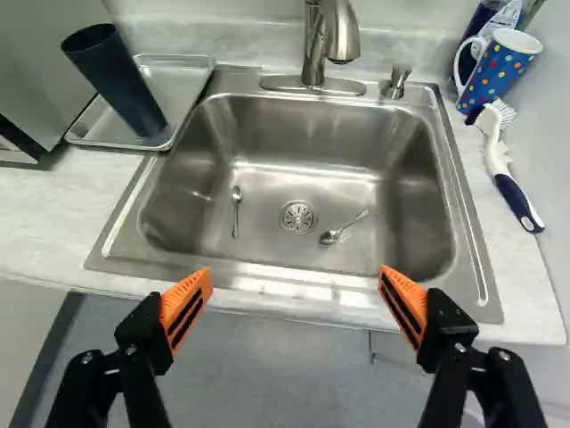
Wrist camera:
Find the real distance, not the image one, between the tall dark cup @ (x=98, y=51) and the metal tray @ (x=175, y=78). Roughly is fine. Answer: Approximately 262 mm.
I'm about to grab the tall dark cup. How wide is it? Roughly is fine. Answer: I'd estimate 76 mm.
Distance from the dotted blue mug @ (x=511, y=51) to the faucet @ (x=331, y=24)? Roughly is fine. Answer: Just about 339 mm.
